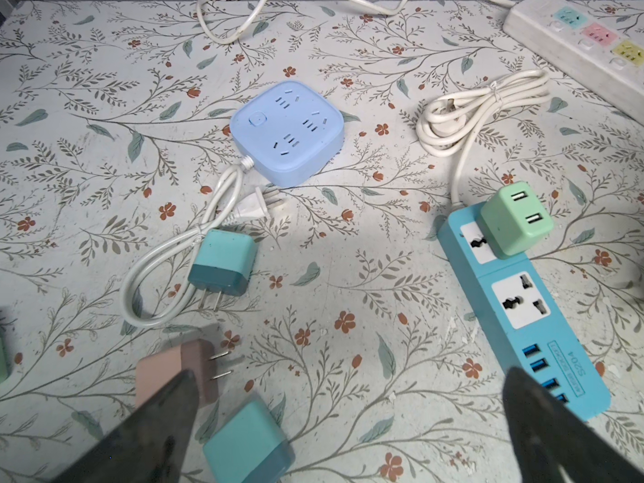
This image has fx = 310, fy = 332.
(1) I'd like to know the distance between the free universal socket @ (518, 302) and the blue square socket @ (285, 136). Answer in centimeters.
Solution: 24.5
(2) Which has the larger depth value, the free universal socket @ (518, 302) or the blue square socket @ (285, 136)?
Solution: blue square socket
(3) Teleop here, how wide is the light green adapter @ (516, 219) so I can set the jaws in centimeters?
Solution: 4.9
